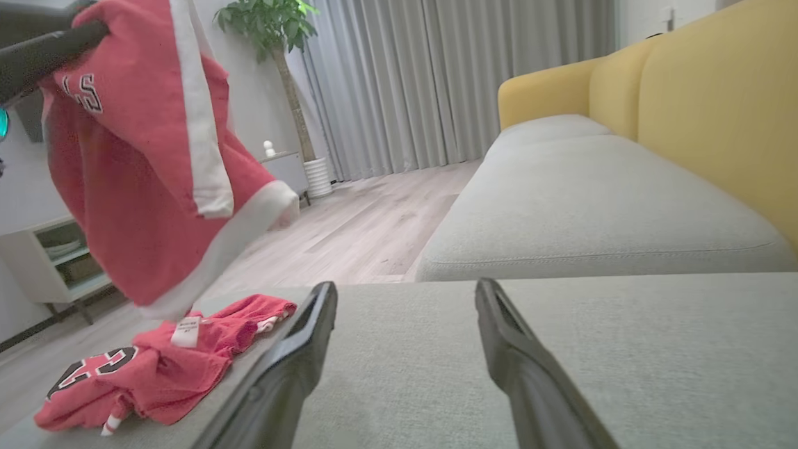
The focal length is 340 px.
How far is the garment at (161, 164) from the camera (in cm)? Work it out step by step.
Physical size ~ 19.4 cm
Edges: (82, 12), (219, 274)
Size in the image = sqrt((219 - 82)**2 + (274 - 12)**2) = 296 px
Distance = focal length * physical size / size in the image = 340 * 19.4 / 296 = 22.3 cm
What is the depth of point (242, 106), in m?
2.872
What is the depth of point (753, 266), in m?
0.443
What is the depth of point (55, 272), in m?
1.526
